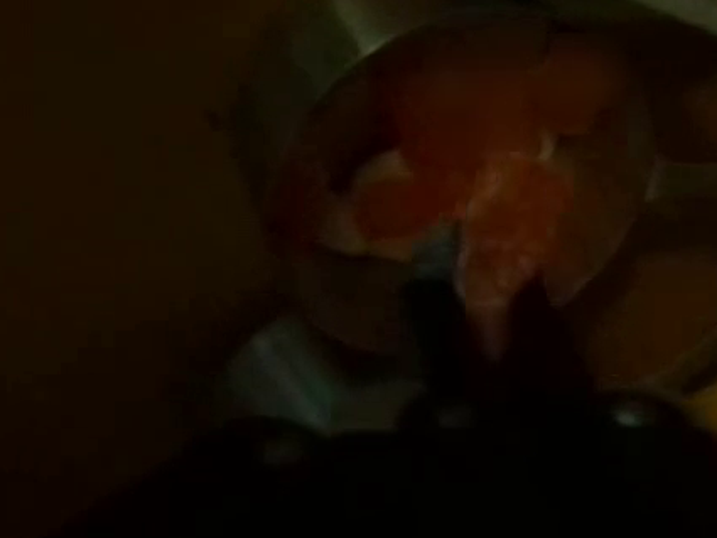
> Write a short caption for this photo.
A dark gripper reaches toward reddish-orange pieces in a round container in very dim light.
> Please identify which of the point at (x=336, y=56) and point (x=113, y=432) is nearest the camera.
The point at (x=336, y=56).
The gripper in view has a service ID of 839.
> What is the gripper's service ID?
The gripper's service ID is 839.
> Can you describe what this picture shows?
It is a very dark, blurry close-up of a black gripper at the bottom of the view, with its fingers at a reddish-orange piece among others in a rounded container.
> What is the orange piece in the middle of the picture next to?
The tips of the dark gripper
